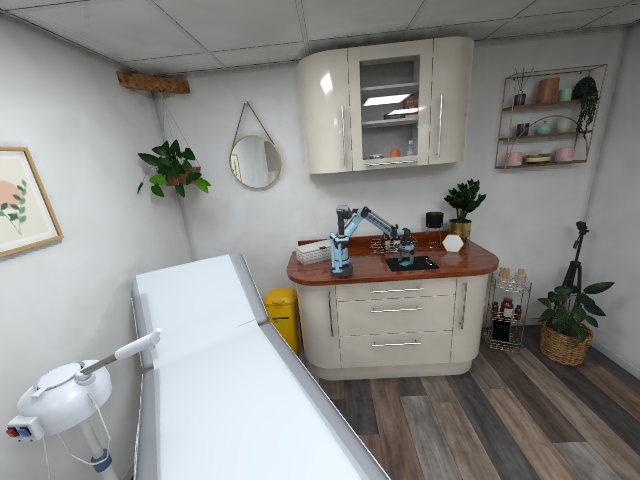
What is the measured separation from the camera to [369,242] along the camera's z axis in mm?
2225

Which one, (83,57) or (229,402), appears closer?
(229,402)

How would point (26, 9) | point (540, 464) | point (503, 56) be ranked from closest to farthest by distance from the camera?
point (26, 9)
point (540, 464)
point (503, 56)

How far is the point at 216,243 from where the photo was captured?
7.504 feet

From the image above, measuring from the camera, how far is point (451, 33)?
1628mm

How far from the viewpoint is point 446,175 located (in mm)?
2061

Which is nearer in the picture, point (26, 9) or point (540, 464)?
point (26, 9)

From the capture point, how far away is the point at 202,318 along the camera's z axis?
1.52 meters

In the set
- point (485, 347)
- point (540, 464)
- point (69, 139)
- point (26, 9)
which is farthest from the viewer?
point (485, 347)

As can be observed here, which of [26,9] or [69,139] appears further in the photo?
[69,139]

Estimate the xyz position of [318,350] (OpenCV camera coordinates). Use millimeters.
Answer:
(-11, 824, 1924)

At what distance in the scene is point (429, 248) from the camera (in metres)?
2.07

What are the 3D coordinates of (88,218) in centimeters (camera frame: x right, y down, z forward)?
(-122.2, -11.3, 136.1)

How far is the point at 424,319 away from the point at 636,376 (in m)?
1.57

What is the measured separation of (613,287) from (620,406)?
82.3 centimetres

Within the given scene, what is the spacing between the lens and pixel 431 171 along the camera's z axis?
80.88 inches

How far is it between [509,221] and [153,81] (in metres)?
2.90

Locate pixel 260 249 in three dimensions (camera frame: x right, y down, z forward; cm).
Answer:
(-52.9, 8.4, 229.4)

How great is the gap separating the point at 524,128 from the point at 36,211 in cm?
287.7

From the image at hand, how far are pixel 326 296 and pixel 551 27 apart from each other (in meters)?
2.29

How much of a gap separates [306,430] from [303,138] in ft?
5.99

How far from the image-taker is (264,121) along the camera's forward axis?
1974mm

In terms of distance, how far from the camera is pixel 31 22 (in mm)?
1139
